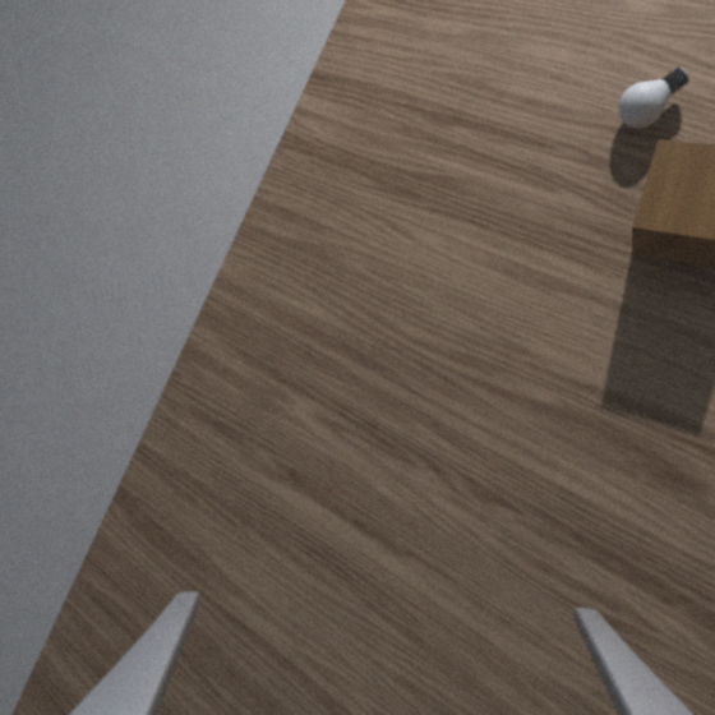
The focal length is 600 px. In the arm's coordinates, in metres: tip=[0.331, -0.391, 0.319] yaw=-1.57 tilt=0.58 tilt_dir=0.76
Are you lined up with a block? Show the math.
Block: pixel (678, 204)
Where the gripper would land: (530, 509)
Offset right in the image ≈ 0.081 m
Offset up in the image ≈ 0.169 m
Image right, in the arm's axes = (cos(yaw), sin(yaw)) = (cos(-1.57), sin(-1.57)) = (0.001, -1.000)
Image up, in the arm's axes = (-sin(yaw), cos(yaw)) = (1.000, 0.001)
Move = offset right × image right + offset up × image up = 0.081 × (0.001, -1.000) + 0.169 × (1.000, 0.001) = (0.169, -0.081) m
Goal = tip + move = (0.331, -0.391) + (0.169, -0.081) = (0.500, -0.472) m
Length of the move = √(0.169² + (-0.081)²) = 0.187 m
Lined up (within 0.02 m)? 0.187 ≥ 0.02, so no
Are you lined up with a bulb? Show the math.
Bulb: pixel (650, 98)
Where the gripper would land: (530, 509)
Offset right in the image ≈ 0.070 m
Offset up in the image ≈ 0.244 m
Image right, in the arm's axes = (cos(yaw), sin(yaw)) = (cos(-1.57), sin(-1.57)) = (0.001, -1.000)
Image up, in the arm's axes = (-sin(yaw), cos(yaw)) = (1.000, 0.001)
Move = offset right × image right + offset up × image up = 0.070 × (0.001, -1.000) + 0.244 × (1.000, 0.001) = (0.244, -0.070) m
Goal = tip + move = (0.331, -0.391) + (0.244, -0.070) = (0.575, -0.461) m
Length of the move = √(0.244² + (-0.070)²) = 0.254 m
Lined up (within 0.02 m)? 0.254 ≥ 0.02, so no
